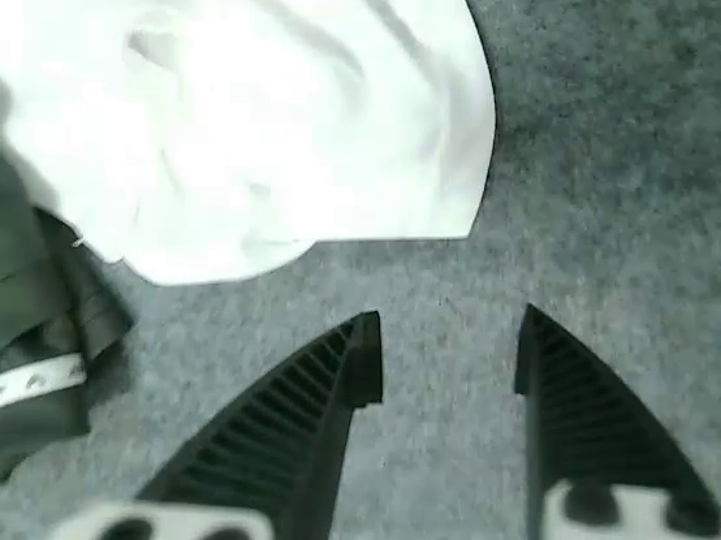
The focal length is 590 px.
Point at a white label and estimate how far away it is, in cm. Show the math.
Pixel: (65, 371)
Opposite edges: (35, 362), (45, 393)
Size in pixels = sqrt((45 - 35)^2 + (393 - 362)^2) = 33 px
Physical size: about 1.1 cm
Depth = focal length * physical size / size in pixels = 590 * 1.1 / 33 = 19.7 cm
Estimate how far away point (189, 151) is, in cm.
18.9
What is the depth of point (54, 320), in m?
0.200
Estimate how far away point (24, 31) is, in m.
0.188
